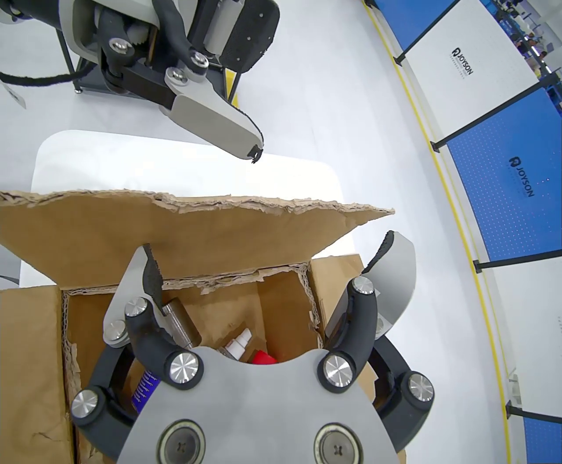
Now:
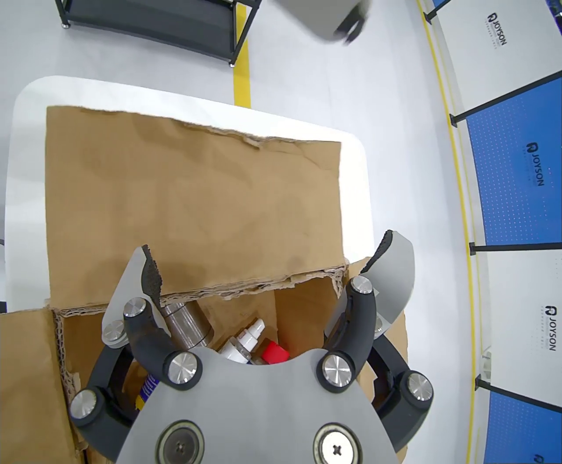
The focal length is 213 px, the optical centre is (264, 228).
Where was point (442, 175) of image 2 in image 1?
[432, 196]
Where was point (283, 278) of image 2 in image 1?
[251, 271]
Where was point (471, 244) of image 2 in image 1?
[475, 262]
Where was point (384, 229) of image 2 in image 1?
hidden
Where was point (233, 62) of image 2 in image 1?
hidden
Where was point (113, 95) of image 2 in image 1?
[120, 142]
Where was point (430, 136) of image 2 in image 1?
[414, 162]
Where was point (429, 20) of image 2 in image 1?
[399, 63]
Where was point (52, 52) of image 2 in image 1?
[65, 113]
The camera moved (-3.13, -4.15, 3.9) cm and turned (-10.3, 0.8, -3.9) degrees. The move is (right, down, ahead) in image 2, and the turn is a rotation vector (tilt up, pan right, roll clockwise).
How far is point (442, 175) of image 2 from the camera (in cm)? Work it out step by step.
Match in image 1: (432, 196)
Lens distortion: too large to triangulate
Depth by eye ≈ 192.1 cm
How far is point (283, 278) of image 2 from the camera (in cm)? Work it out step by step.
Match in image 1: (251, 271)
Lens distortion: small
Corrected for the turn = (251, 271) rotated by (10.3, -0.8, 3.9) degrees = (247, 231)
Disparity in y = 231 - 278 = -47 px
Pixels from centre = 231 - 228 = 3 px
Depth = (focal length * move down - pixels from centre * move ahead) / disparity = (213 * (-4.15) - 3 * 3.9) / (-47) = (-883.95 - 11.7) / (-47) = -895.65 / (-47) = 19.1 cm
